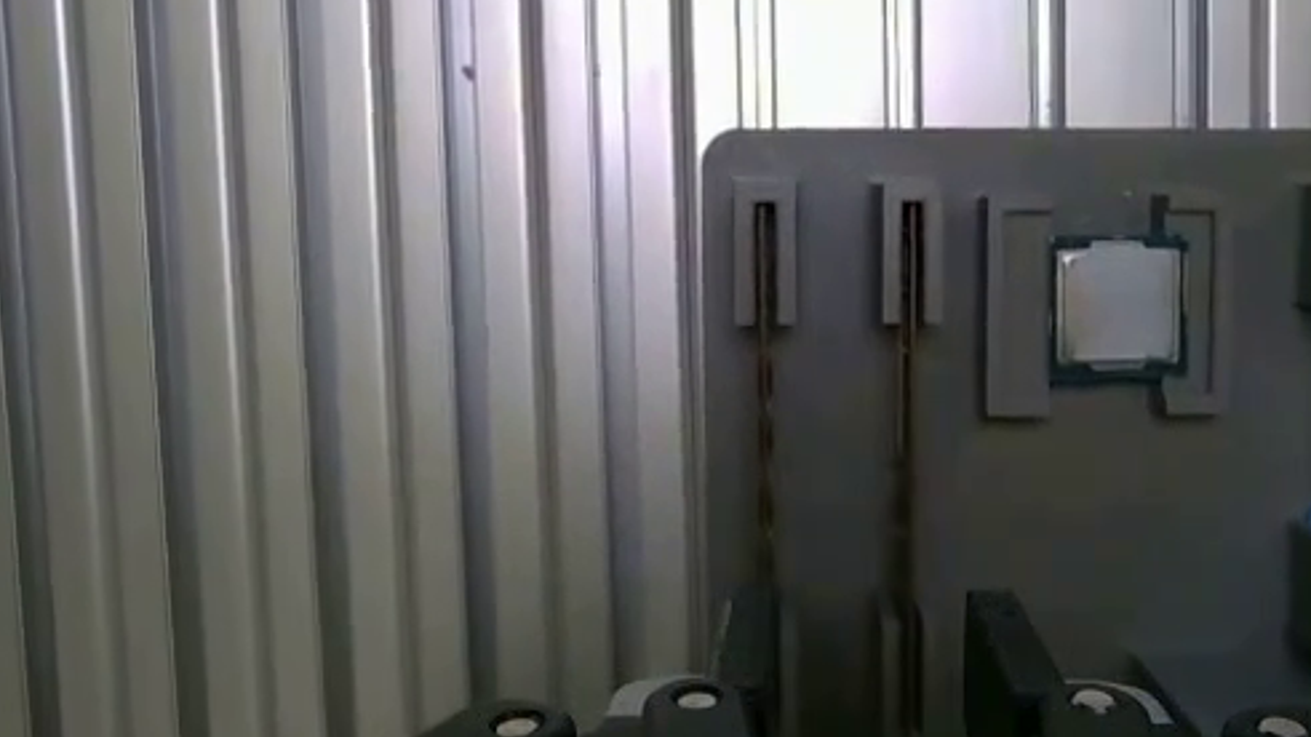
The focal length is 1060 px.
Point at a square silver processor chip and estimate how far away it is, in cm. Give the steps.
Location: (1120, 284)
Opposite edges: (1117, 241), (1117, 372)
Span in pixels = 372 - 241 = 131 px
Physical span ≈ 3.4 cm
Distance from the camera = focal length · physical span / span in pixels = 1060 · 3.4 / 131 = 27.5 cm
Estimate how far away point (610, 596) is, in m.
0.290
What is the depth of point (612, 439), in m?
0.288
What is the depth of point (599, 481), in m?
0.288
